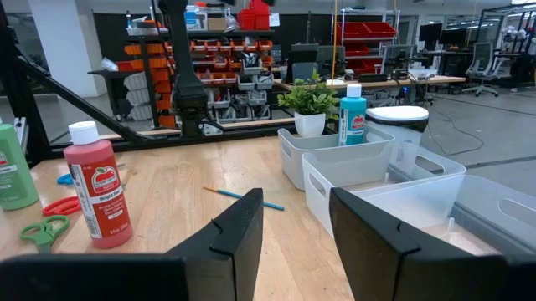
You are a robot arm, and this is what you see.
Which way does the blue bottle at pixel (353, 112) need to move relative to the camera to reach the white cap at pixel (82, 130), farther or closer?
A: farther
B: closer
B

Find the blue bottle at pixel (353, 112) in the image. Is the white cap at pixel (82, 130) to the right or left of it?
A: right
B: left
B

